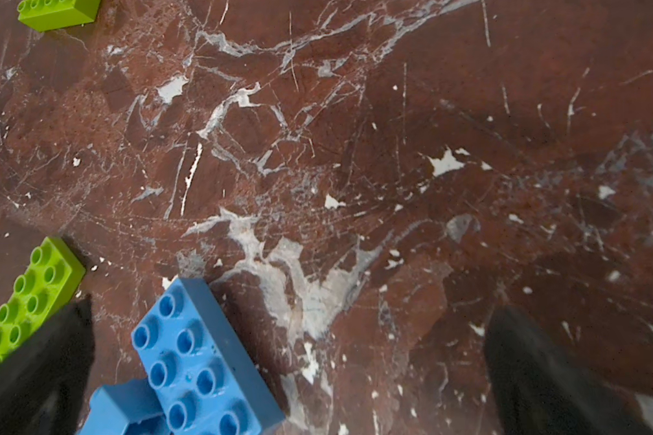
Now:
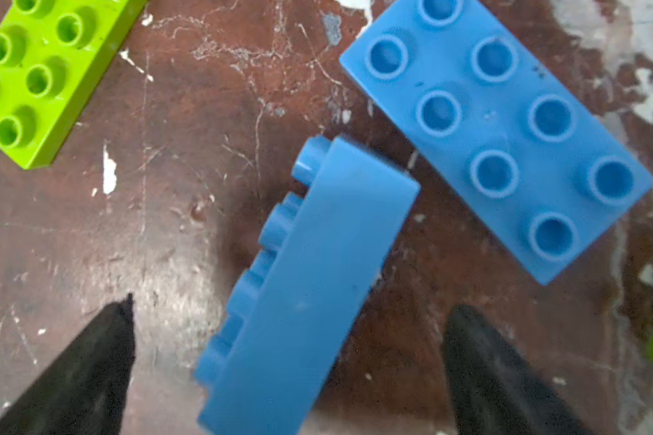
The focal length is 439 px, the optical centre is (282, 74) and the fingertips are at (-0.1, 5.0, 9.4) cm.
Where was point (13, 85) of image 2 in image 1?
[6, 336]
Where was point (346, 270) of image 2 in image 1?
out of view
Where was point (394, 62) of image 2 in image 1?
[143, 340]
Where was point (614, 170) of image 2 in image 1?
[227, 421]
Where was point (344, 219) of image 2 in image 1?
out of view
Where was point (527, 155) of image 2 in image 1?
[195, 406]
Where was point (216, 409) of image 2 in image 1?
out of view
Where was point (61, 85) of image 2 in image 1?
[22, 338]
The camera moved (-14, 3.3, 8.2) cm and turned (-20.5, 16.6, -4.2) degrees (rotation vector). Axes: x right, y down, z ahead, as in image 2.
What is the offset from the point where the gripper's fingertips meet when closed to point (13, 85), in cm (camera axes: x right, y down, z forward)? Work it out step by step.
Same point in image 1: (6, 336)
Lens distortion: small
Corrected for the turn = (6, 336) rotated by (20.5, -16.6, 4.2) degrees = (-171, 165)
Disparity in x = -171 - 13 = -184 px
Pixels from centre = -171 - 282 = -453 px
Depth = (focal length * move right - pixels from centre * move ahead) / disparity = (439 * (-14) - (-453) * 8.2) / (-184) = (-6146 - (-3714.6)) / (-184) = -2431.4 / (-184) = 13.2 cm
Right of the camera = (x - centre x) * depth / focal length = (13 - 282) * 13.2 / 439 = -8.1 cm
Down from the camera = (y - centre y) * depth / focal length = (85 - 74) * 13.2 / 439 = 0.3 cm
From the fingertips = (right, down, depth) - fingertips = (-8.1, 0.3, 13.2) - (-0.1, 5.0, 9.4) = (-8.0, -4.7, 3.8) cm
If I closed now, would that point be between the fingertips? no
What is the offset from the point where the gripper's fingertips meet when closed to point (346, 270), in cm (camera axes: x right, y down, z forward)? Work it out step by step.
Same point in image 1: out of view, so can't triangulate
Estimated depth: about 8.9 cm
Right of the camera: about 1.3 cm
Down from the camera: about 3.7 cm
From the fingertips = (right, down, depth) - fingertips = (1.3, 3.7, 8.9) - (-0.1, 5.0, 9.4) = (1.4, -1.3, -0.5) cm
If I closed now, would that point be between the fingertips? maybe
